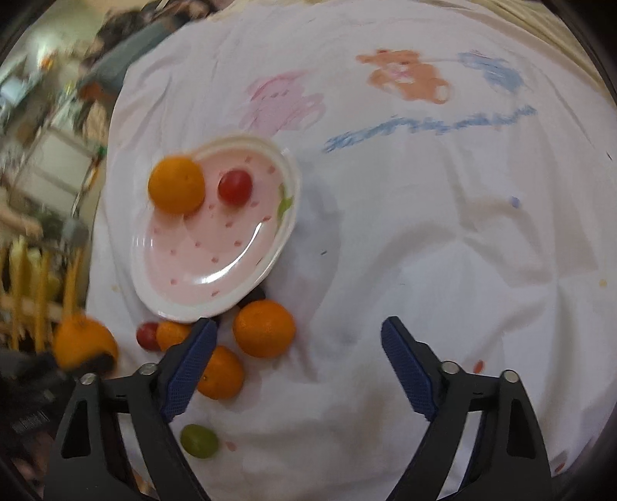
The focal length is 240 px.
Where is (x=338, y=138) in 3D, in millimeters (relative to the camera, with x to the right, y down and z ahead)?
(37, -112, 206)

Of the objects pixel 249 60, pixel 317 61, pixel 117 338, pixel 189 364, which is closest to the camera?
pixel 189 364

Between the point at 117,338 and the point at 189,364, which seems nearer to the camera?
the point at 189,364

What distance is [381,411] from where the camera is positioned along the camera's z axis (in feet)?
0.391

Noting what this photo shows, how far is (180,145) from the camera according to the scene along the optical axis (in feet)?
0.900

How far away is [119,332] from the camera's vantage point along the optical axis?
0.669 feet

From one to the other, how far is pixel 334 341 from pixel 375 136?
17.7 cm

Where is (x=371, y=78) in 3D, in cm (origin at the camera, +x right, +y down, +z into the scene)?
(8.4, -20.9, 21.2)

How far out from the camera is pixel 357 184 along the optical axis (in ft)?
0.605

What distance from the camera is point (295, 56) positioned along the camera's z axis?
276mm

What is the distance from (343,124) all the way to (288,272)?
155mm

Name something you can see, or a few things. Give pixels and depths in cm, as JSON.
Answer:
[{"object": "red tomato", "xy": [147, 335], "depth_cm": 18.1}, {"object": "white cloth", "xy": [444, 251], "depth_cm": 15.3}, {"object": "green grape", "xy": [199, 440], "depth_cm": 13.6}, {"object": "mandarins", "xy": [264, 328], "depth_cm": 15.1}, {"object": "plate", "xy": [185, 308], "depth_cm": 17.8}]

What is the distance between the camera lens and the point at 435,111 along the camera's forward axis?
0.605 feet

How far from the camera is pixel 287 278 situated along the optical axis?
18.5 cm

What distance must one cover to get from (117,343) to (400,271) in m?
0.295

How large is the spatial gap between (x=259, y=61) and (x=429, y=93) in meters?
0.282

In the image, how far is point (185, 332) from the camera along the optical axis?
0.557ft

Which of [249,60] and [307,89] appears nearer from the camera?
[307,89]
